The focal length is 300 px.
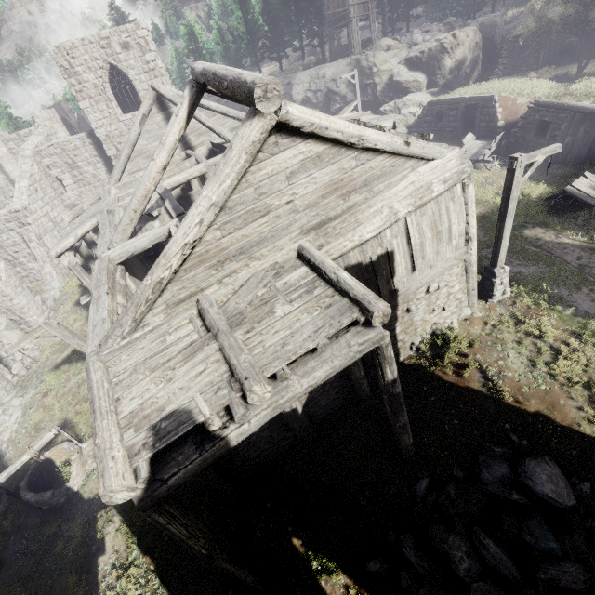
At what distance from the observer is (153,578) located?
8062mm

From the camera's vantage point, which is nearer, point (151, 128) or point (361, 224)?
point (361, 224)

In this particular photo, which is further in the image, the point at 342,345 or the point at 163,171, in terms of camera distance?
the point at 163,171

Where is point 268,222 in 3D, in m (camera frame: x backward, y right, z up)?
(-5.64, -0.56, 1.42)

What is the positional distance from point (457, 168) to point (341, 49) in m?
32.7

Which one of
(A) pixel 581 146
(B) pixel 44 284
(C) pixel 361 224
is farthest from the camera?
(B) pixel 44 284

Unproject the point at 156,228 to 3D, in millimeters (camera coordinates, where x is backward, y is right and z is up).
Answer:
(-8883, -4205, 2068)

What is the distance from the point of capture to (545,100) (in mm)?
15758

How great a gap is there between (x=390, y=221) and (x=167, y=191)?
883 cm

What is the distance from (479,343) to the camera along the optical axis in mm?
9195

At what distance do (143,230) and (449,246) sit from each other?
932 cm

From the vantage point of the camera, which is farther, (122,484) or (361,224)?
(361,224)

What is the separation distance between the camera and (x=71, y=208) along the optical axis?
49.9ft

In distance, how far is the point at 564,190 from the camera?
43.1 ft

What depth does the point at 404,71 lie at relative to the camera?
24.9 metres

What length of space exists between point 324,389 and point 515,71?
3264 centimetres

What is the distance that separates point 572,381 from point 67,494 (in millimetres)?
16469

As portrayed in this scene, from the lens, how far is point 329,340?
16.4 ft

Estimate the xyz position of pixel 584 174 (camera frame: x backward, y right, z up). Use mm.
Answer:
(-13242, 12766, 5483)

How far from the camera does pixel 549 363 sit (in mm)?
8633

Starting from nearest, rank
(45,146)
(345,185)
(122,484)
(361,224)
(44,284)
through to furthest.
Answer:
(122,484) → (345,185) → (361,224) → (44,284) → (45,146)

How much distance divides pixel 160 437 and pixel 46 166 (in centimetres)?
2761

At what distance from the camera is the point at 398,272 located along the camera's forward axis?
25.9 feet
